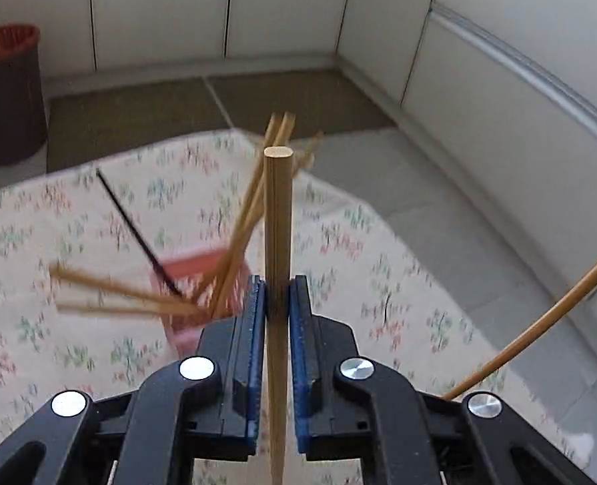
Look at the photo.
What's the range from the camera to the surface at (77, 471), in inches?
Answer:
Around 2.2in
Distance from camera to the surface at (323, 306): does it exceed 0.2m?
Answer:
Yep
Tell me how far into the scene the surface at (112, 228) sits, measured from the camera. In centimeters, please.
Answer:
Around 44.0cm
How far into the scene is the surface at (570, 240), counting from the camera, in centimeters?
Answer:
Around 71.5cm
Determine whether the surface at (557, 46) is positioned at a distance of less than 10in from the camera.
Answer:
Nope
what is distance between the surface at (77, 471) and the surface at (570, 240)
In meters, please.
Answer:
Around 0.889m
